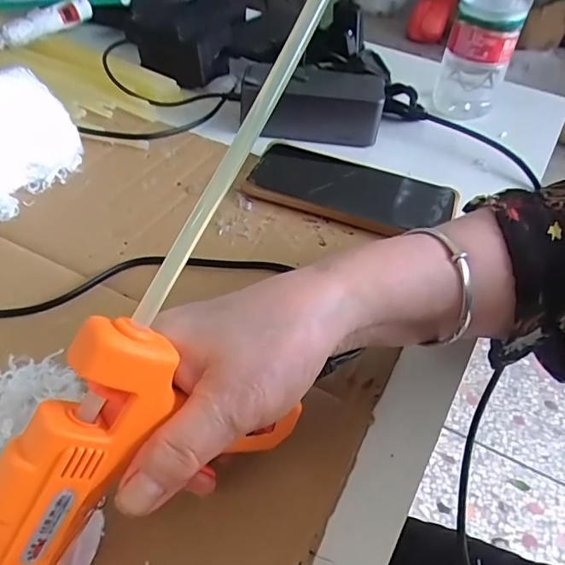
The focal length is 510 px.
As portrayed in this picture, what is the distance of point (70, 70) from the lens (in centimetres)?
52.7

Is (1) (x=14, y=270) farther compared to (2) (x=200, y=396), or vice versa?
(1) (x=14, y=270)

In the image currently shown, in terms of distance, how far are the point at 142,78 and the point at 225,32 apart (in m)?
0.116

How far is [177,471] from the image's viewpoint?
7.30 inches

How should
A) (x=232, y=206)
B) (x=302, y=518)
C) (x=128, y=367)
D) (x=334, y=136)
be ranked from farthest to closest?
(x=334, y=136), (x=232, y=206), (x=302, y=518), (x=128, y=367)

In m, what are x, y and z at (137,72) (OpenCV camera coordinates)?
(-0.147, -0.213, 0.516)

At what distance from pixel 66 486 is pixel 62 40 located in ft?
1.753

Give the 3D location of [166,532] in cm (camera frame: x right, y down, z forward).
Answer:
(-5.2, 11.3, 22.9)

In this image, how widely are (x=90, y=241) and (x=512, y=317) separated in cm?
27.8

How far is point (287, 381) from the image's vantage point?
198 mm

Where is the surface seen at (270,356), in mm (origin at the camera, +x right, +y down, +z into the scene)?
(-4, 29, 196)

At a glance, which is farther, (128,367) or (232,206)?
(232,206)

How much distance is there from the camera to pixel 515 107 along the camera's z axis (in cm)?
64.9

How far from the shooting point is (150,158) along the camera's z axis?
0.446 meters

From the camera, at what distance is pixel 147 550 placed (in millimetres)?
223

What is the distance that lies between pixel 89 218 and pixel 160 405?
0.772 ft

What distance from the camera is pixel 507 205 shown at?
267 millimetres

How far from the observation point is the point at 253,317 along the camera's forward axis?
0.201 meters

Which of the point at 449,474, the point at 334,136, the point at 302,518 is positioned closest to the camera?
the point at 302,518

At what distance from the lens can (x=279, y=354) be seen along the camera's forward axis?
0.648ft

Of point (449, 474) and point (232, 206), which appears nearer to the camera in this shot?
point (232, 206)

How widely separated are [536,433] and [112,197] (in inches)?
44.55

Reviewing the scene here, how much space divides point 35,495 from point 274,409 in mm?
88
